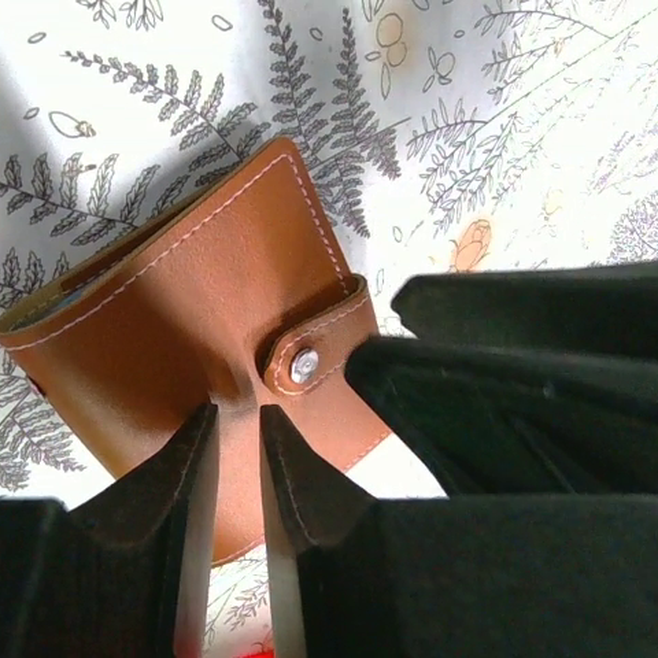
1. Straight-line distance, gripper fingertips to the reddish-brown leather card holder at pixel column 214, row 311?
0.029 m
